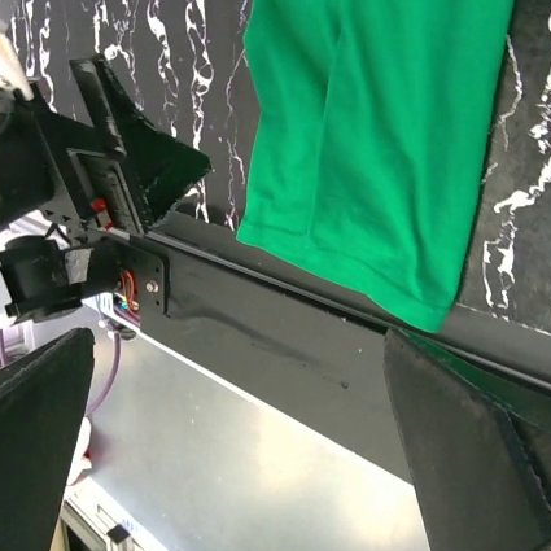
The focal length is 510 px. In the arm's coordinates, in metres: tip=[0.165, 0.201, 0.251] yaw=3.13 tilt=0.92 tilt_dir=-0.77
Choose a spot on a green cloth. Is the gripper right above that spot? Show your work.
Green cloth: at (374, 52)
Going straight down, the gripper lands at: (503, 220)
Gap right in the picture ≈ -0.084 m
Gap up in the picture ≈ 0.103 m
Picture right, in the arm's axes = (cos(yaw), sin(yaw)) = (cos(3.13), sin(3.13)) = (-1.000, 0.012)
Picture up, in the arm's axes = (-sin(yaw), cos(yaw)) = (-0.012, -1.000)
Move = gap right × picture right + gap up × picture up = -0.084 × (-1.000, 0.012) + 0.103 × (-0.012, -1.000) = (0.083, -0.104) m
Goal = tip + move = (0.165, 0.201) + (0.083, -0.104) = (0.248, 0.097) m
Length of the move = √(0.083² + (-0.104)²) = 0.133 m
Lined up (within 0.02 m)? 0.133 ≥ 0.02, so no
